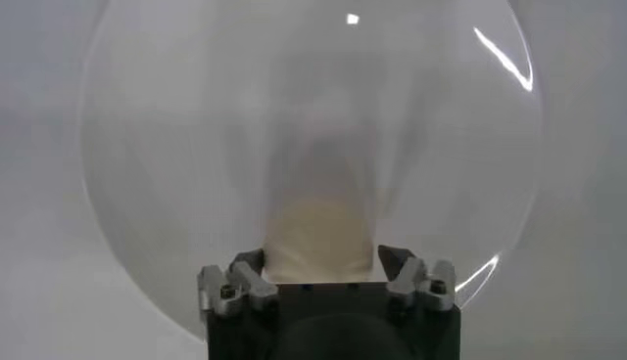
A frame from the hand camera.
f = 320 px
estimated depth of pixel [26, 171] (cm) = 22.0
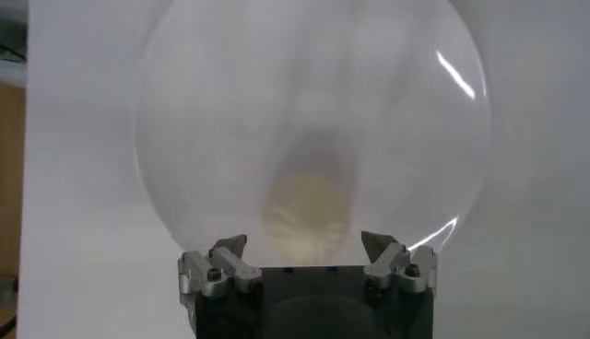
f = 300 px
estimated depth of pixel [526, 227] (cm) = 32.4
